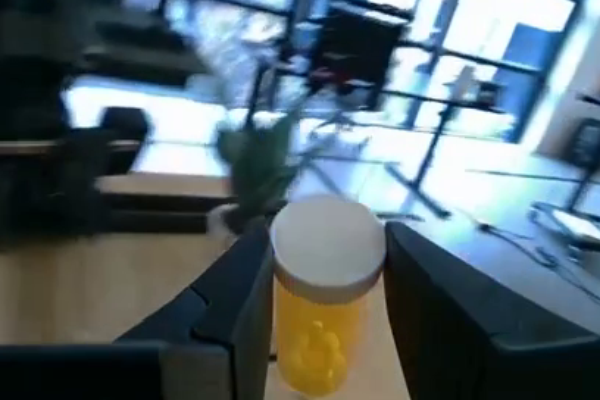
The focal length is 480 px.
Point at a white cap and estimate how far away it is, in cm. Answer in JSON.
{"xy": [327, 230], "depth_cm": 10.4}
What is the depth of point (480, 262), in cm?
265.2
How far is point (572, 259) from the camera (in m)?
2.911
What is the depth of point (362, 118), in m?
3.971
